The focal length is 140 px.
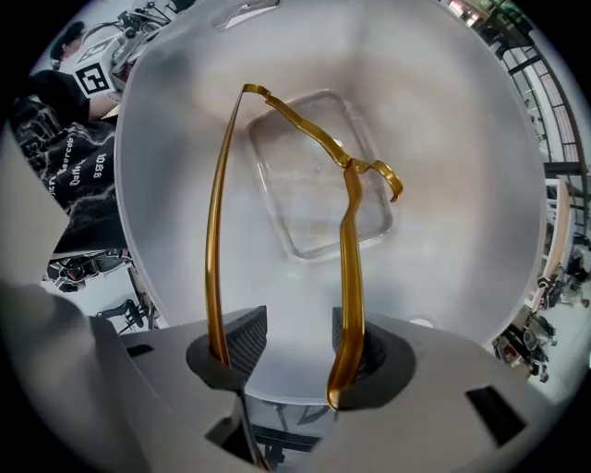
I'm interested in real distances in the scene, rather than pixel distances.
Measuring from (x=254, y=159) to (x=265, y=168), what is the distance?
0.036 meters

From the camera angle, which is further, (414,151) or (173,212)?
(173,212)

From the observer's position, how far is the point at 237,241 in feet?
1.016

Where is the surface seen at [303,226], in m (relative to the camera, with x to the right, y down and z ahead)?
(0.010, -0.021, 0.266)

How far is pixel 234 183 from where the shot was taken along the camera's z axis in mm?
284

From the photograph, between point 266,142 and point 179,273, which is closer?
point 266,142

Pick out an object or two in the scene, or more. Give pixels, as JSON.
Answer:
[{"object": "hanger", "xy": [346, 213]}]

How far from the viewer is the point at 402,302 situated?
247 millimetres

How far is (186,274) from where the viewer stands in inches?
14.59

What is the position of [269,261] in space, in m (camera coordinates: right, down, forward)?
(-0.064, 0.054, 0.305)

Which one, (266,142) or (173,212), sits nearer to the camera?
(266,142)

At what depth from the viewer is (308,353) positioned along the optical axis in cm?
35.0

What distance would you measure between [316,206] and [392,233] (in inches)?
6.06

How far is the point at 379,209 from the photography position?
0.758 ft

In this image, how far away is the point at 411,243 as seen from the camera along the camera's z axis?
22.7 cm

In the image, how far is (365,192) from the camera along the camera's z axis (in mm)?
231

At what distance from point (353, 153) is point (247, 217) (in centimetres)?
24.9

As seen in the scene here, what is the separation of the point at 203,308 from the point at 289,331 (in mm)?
299
